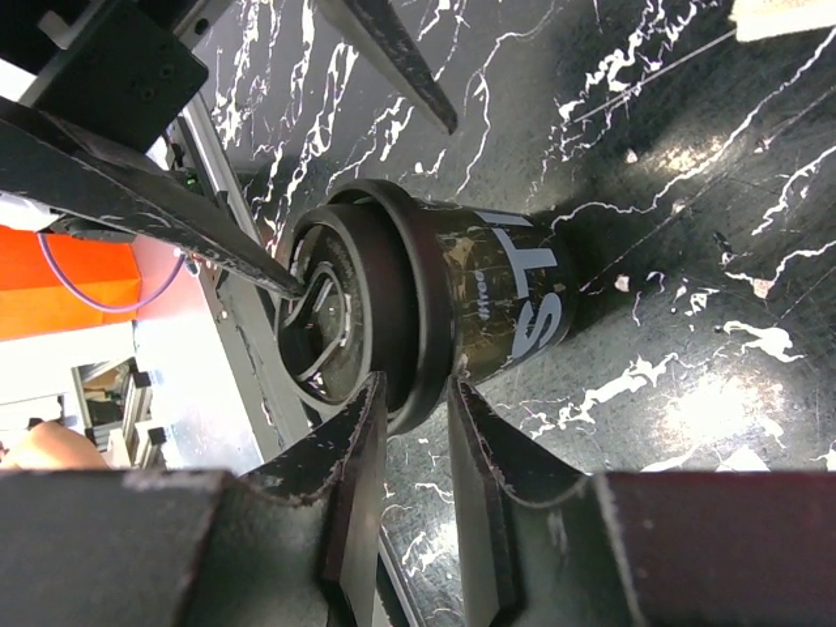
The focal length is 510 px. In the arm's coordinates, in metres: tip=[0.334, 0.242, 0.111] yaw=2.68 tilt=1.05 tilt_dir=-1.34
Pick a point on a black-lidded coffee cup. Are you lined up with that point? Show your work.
Black-lidded coffee cup: at (427, 290)
Going straight down, the gripper lands at: (434, 381)
Offset right in the image: about 0.001 m
Offset up in the image: about 0.027 m
Image right, in the arm's axes = (cos(yaw), sin(yaw)) = (cos(2.68), sin(2.68)) = (-0.895, 0.445)
Image up, in the arm's axes = (-sin(yaw), cos(yaw)) = (-0.445, -0.895)
Move = offset right * image right + offset up * image up = 0.001 * (-0.895, 0.445) + 0.027 * (-0.445, -0.895) = (-0.013, -0.024) m
Goal = tip + move = (0.334, 0.242) + (-0.013, -0.024) = (0.321, 0.218) m
Length of the move = sqrt((-0.013)^2 + (-0.024)^2) = 0.027 m
Lined up (within 0.02 m)? 0.027 >= 0.02, so no
